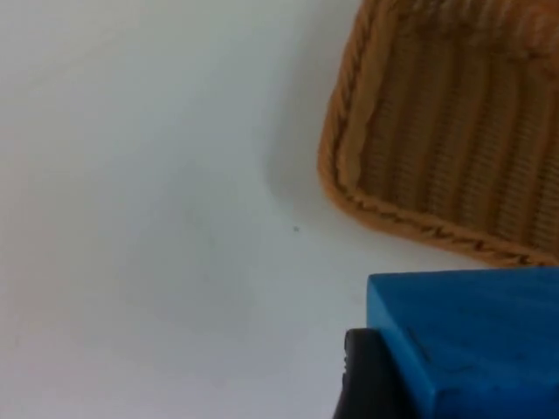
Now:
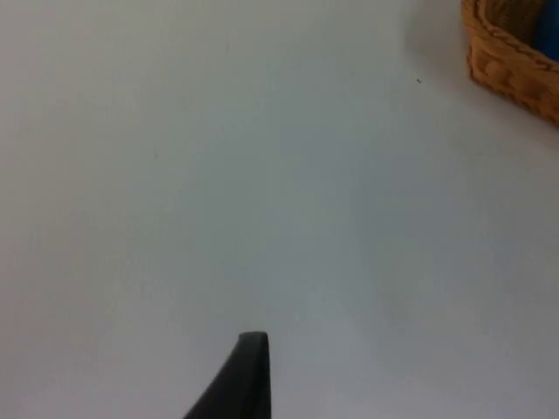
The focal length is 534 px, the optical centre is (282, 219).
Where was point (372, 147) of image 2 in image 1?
[252, 334]
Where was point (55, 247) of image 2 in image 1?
out of view
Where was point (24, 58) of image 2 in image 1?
out of view
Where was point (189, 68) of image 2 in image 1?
[1, 294]
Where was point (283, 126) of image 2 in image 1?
[137, 338]
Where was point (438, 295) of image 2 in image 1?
out of view
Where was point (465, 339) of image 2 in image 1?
out of view
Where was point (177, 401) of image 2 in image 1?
out of view
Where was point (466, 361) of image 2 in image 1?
out of view
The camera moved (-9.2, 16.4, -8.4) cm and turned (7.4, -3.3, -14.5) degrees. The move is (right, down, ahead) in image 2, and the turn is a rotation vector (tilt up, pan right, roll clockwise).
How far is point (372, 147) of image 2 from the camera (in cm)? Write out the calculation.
Same point in image 1: (252, 334)
Lens distortion: small
Corrected for the turn = (252, 334) rotated by (-7.4, 3.3, 14.5) degrees = (244, 400)
Disparity in y = 400 - 147 = 253 px
Pixels from centre = 400 - 219 = 181 px
Depth = (focal length * move down - pixels from centre * move ahead) / disparity = (534 * 16.4 - 181 * (-8.4)) / 253 = (8757.6 - (-1520.4)) / 253 = 10278 / 253 = 40.6 cm
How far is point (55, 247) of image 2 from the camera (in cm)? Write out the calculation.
Same point in image 1: out of view, so can't triangulate
Depth ~ 36.0 cm
